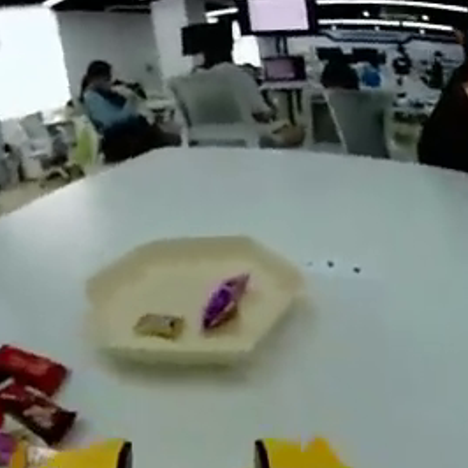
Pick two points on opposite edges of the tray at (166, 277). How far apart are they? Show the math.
Physical span ≈ 20.1 cm
Opposite edges: (90, 300), (292, 300)
Span in pixels = 292 - 90 = 202 px
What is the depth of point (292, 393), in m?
0.261
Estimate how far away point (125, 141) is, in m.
2.541
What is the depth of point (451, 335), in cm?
28.0
